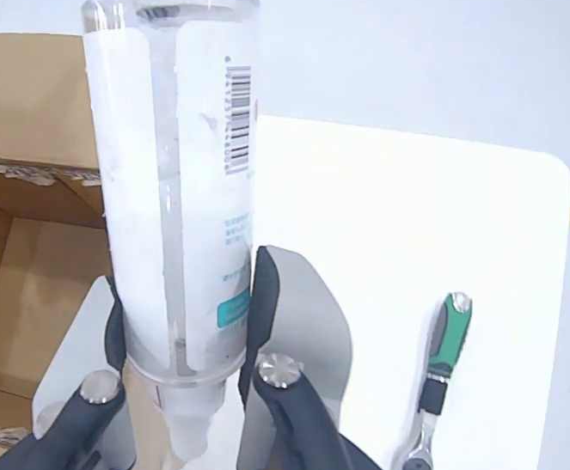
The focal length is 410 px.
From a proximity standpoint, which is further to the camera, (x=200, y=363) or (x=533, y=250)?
(x=533, y=250)

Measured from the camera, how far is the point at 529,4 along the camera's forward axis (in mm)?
1355

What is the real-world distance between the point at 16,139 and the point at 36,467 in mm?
357

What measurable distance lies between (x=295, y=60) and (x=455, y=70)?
455 millimetres

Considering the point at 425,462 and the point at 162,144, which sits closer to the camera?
the point at 162,144

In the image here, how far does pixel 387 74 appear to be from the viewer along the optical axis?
1.288 meters

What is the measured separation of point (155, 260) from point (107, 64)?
0.142ft

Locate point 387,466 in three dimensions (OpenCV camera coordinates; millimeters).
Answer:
(100, 228, 416)

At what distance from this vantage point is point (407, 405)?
0.433 meters

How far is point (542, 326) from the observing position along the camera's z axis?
0.453 meters

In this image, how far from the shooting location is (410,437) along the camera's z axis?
1.391 feet

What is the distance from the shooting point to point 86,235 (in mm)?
479

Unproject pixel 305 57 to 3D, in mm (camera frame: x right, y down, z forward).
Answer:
(61, -532, 1310)

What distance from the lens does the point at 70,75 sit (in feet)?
1.133

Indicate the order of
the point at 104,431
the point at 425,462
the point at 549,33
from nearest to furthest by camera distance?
the point at 104,431 < the point at 425,462 < the point at 549,33

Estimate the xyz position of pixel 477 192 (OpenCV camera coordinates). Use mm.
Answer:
(206, -43, 490)

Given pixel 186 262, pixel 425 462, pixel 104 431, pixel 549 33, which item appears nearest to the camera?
pixel 104 431

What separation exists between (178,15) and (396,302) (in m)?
0.425

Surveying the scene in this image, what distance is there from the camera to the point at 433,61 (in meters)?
1.298

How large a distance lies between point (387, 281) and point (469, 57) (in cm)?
108.6

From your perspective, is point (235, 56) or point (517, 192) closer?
point (235, 56)

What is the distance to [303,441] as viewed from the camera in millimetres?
72

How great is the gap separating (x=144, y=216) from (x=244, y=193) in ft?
0.077
